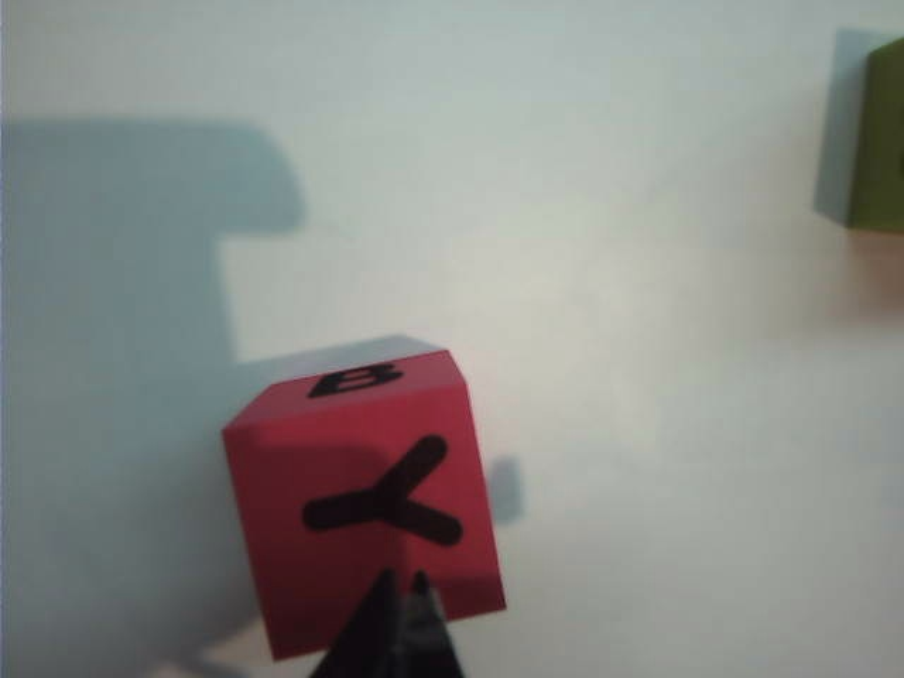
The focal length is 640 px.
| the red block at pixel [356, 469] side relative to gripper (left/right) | left |
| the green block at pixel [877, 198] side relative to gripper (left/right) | right |
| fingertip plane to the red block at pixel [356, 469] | 1.5 in |
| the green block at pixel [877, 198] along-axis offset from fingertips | 4.4 in |
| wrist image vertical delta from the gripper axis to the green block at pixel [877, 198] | up 1.1 in |
